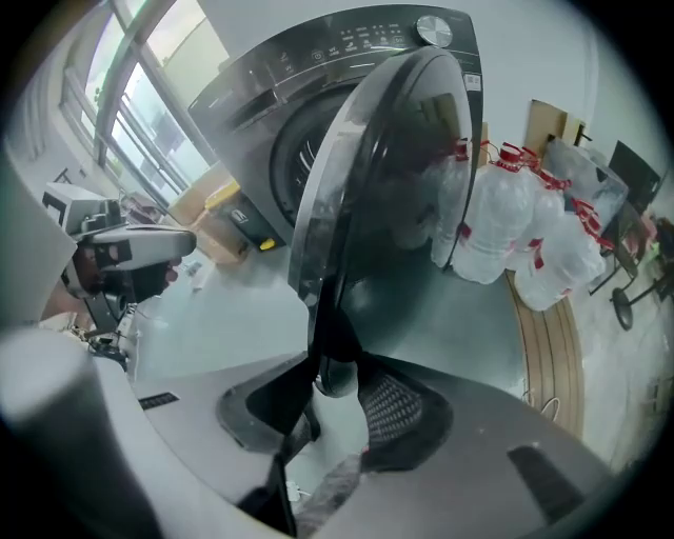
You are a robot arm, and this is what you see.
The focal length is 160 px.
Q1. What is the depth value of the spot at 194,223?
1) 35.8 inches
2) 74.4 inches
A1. 1) 35.8 inches

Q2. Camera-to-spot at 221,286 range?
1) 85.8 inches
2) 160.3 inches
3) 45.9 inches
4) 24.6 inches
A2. 3) 45.9 inches

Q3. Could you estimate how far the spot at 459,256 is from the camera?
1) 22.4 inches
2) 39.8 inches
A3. 1) 22.4 inches

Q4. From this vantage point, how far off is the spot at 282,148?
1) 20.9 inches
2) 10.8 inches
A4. 2) 10.8 inches

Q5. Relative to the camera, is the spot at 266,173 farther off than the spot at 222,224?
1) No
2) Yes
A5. 1) No

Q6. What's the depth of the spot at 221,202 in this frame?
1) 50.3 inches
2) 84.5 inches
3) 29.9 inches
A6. 3) 29.9 inches

